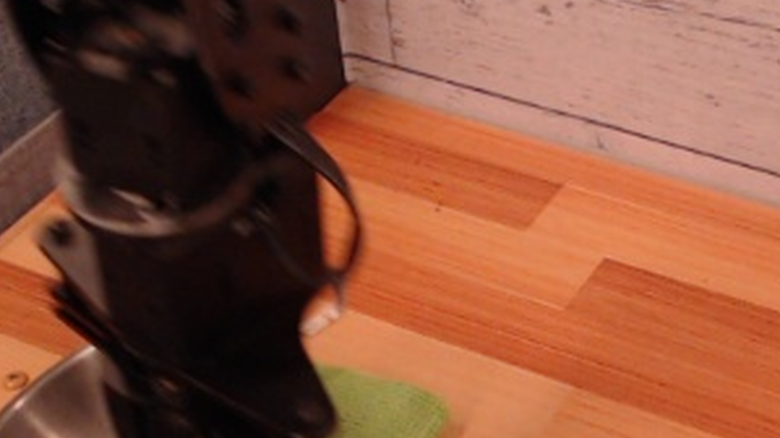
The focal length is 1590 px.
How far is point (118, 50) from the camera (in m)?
0.313
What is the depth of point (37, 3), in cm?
31.9
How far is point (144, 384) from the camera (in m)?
0.387
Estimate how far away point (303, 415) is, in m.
0.356
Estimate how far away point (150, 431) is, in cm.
39.8
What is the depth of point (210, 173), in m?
0.339
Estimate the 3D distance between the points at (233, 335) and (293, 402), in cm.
2.7
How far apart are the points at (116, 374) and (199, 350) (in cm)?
3.1
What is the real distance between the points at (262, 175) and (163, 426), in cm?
6.9
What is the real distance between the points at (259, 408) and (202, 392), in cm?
2.5
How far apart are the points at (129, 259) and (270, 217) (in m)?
0.032
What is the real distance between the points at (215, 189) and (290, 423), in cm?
5.4
